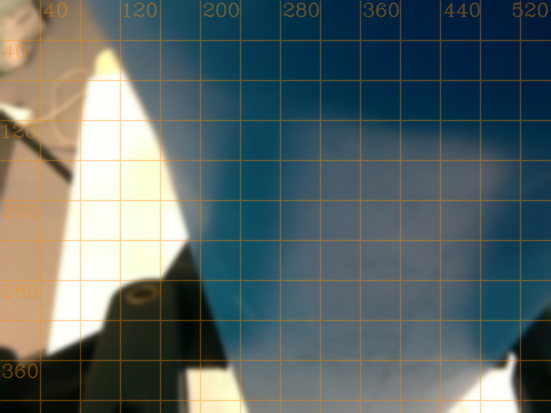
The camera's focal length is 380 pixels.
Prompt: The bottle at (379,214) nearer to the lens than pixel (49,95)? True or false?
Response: true

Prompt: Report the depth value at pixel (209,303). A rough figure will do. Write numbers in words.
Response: seventy-six millimetres

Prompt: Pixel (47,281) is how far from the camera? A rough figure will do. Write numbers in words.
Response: one thousand eleven millimetres

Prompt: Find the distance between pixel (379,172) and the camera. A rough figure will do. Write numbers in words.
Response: forty-one millimetres

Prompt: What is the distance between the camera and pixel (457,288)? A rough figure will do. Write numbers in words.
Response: fifty-one millimetres

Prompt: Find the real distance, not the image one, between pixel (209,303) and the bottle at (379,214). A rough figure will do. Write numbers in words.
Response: forty-five millimetres

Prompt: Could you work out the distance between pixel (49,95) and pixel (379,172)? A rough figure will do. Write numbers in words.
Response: one thousand eight hundred sixty-six millimetres

